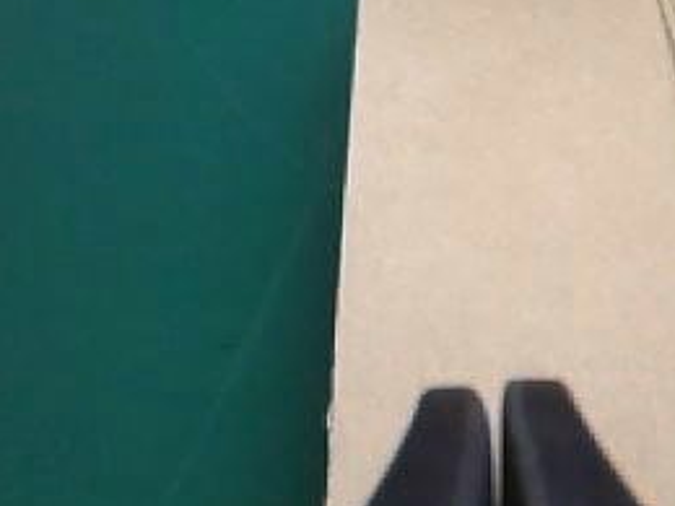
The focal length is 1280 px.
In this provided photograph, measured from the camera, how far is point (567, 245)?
270mm

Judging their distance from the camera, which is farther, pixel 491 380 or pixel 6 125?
pixel 6 125

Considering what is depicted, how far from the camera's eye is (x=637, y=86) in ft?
0.989

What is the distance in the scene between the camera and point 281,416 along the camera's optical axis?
33.6 centimetres

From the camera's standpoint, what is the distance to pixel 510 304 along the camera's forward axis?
260 mm

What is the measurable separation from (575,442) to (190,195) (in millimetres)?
307

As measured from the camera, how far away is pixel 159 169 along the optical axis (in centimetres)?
41.2

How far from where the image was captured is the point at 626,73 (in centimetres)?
30.4

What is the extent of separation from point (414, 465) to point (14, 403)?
0.280 metres

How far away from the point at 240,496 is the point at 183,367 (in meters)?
0.046

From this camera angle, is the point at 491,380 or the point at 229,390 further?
the point at 229,390

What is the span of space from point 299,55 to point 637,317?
0.205 m

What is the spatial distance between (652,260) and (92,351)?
0.170 metres

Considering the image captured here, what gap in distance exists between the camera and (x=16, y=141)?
17.36 inches

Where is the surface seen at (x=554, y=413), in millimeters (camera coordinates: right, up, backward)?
(18, -14, -110)

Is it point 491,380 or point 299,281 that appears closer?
point 491,380

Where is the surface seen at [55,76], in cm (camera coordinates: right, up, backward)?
(-9.8, 6.2, -46.0)

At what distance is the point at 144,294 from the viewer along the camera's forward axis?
37.8 cm

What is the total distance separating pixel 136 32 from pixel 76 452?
17.6 cm

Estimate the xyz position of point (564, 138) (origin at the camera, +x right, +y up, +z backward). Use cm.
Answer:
(5.2, 2.6, -29.1)

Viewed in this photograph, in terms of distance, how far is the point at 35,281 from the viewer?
0.393m
